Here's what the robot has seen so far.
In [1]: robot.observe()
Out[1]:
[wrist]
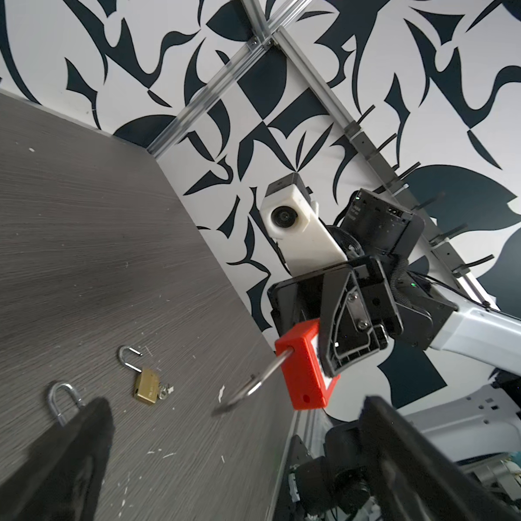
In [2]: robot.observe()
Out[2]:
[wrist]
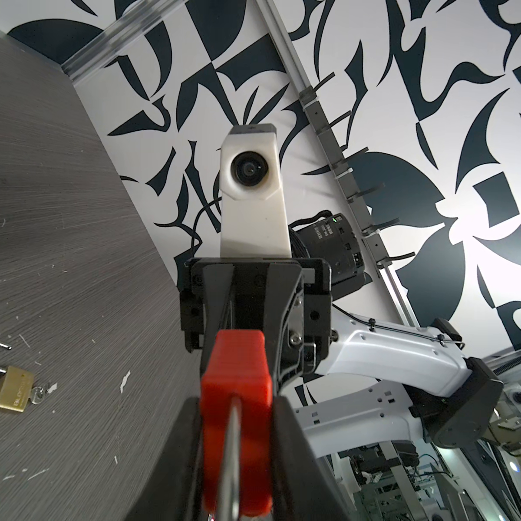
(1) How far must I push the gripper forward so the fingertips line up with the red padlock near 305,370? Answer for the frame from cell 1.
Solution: About 5.6 cm.
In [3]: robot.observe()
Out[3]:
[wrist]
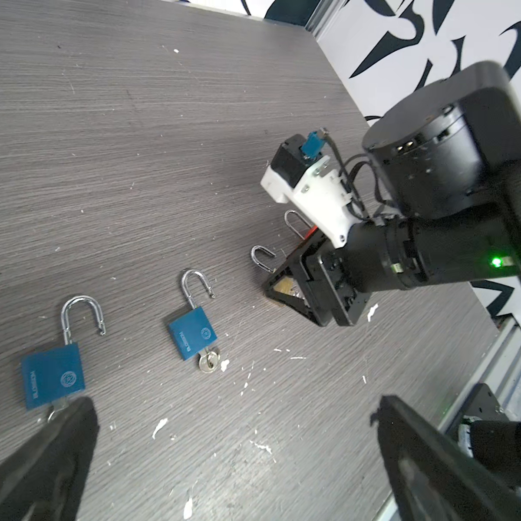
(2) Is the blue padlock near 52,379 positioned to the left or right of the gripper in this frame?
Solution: Left, I think.
